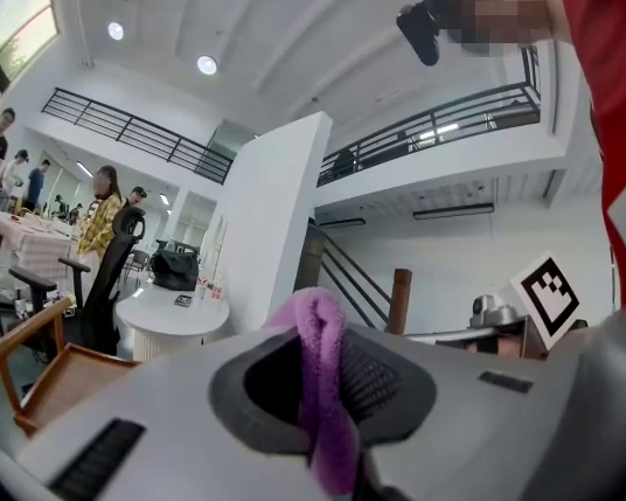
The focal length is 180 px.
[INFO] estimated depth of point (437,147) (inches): 62.8
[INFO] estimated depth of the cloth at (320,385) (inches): 3.6
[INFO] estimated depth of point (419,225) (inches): 108.0
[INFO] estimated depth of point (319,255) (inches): 33.9
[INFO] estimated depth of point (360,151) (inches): 114.6
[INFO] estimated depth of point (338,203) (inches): 109.6
